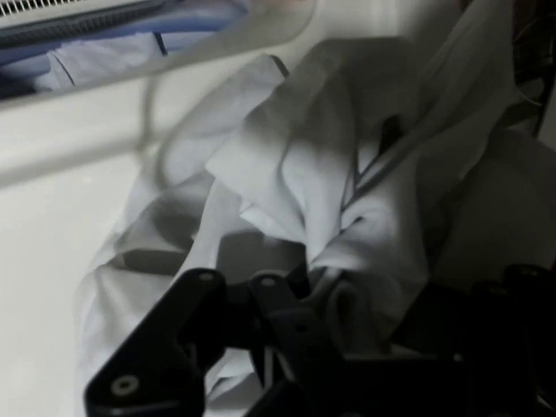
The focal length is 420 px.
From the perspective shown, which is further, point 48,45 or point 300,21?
point 48,45

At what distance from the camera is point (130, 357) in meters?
0.090

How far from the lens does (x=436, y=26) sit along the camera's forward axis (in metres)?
0.335

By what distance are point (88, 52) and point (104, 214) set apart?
0.560 metres

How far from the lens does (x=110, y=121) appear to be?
0.885 ft

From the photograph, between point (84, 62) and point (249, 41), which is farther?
point (84, 62)

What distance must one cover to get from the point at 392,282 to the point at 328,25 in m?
0.254

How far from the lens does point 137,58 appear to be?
753 millimetres

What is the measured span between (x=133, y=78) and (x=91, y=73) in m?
0.567

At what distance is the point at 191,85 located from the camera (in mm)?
282

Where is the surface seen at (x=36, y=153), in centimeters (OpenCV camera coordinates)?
(-15.0, -3.4, 25.6)

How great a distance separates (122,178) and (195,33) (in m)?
0.507

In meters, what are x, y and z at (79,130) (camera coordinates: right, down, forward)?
(-0.127, -0.050, 0.265)

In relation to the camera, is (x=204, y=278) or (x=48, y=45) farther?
(x=48, y=45)

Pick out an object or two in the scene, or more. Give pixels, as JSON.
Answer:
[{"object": "cloth", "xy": [295, 167]}]

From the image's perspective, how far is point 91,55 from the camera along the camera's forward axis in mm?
730

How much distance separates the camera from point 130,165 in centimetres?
27.9

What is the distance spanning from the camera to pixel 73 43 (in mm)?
706
